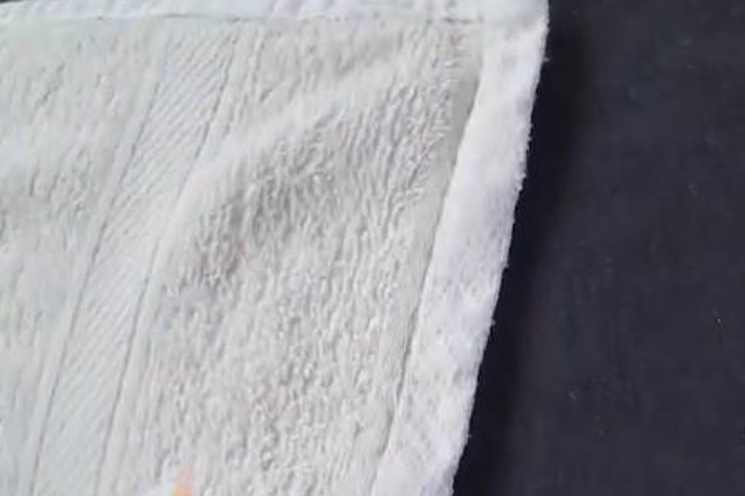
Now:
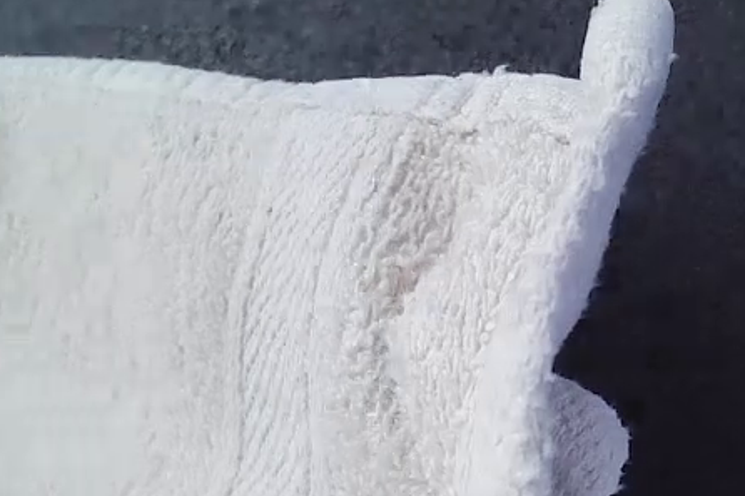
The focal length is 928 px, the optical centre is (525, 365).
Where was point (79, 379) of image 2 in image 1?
out of view
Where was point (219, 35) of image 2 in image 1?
out of view
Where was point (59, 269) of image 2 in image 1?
out of view
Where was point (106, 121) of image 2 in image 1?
out of view
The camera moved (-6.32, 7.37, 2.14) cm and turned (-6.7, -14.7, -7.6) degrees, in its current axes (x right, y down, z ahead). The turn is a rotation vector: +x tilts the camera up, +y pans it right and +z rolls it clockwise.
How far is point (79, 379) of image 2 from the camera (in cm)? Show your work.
Match in image 1: out of view, so can't triangulate
Depth ≈ 17.7 cm
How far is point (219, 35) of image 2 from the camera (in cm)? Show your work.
Match in image 1: out of view, so can't triangulate
Depth ≈ 17.5 cm
